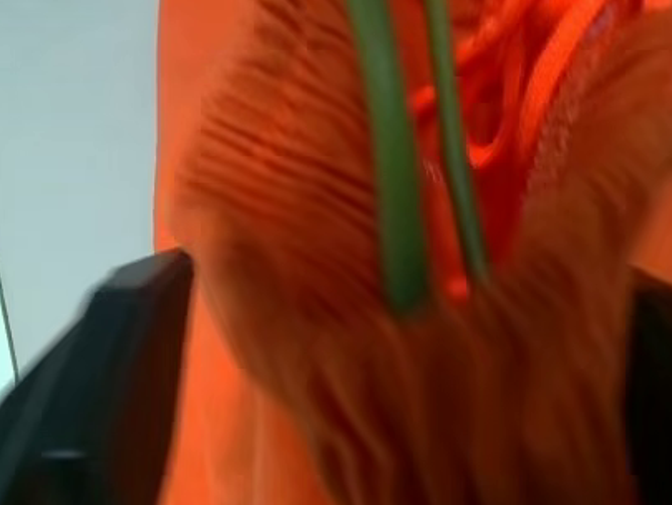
[request] In this picture, how far from the camera is pixel 78,195, in m?
[reply] 0.230 metres
[request] In this picture, how far from the camera is pixel 367,140, in m?
[reply] 0.111 metres
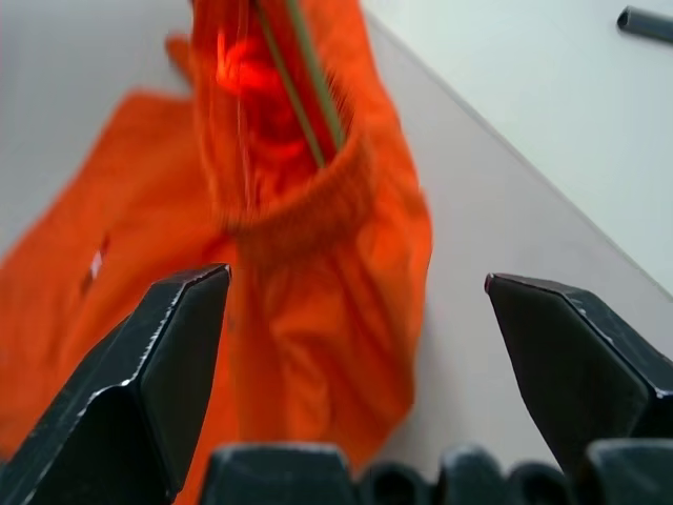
[request] In this picture, how far from the camera is pixel 527,382, in m?
[reply] 0.086 metres
[request] In this picture, how far from the camera is pixel 80,266, in m?
[reply] 0.232 metres
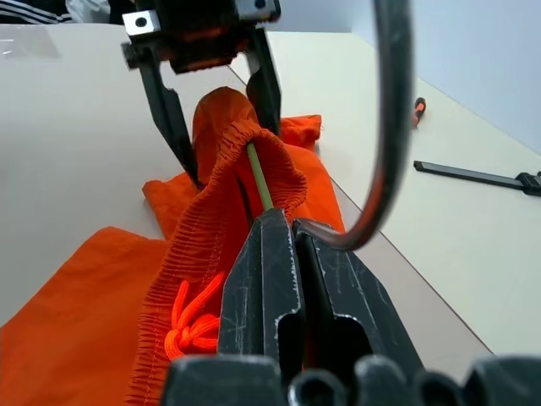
[request] In this picture, how far from the camera is pixel 199,144, in m?
[reply] 0.184 metres
[request] In this picture, how far from the camera is pixel 194,57, in m?
[reply] 0.199 metres
